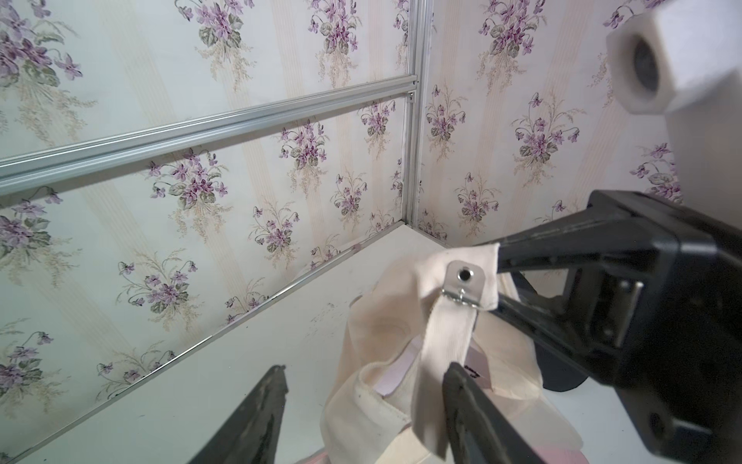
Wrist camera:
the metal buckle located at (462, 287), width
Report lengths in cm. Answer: Approx. 1.8 centimetres.
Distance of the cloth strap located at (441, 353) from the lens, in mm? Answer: Approx. 107 millimetres.
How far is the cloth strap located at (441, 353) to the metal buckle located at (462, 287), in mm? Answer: Approx. 29 millimetres.
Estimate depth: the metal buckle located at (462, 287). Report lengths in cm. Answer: Approx. 11.9 centimetres.
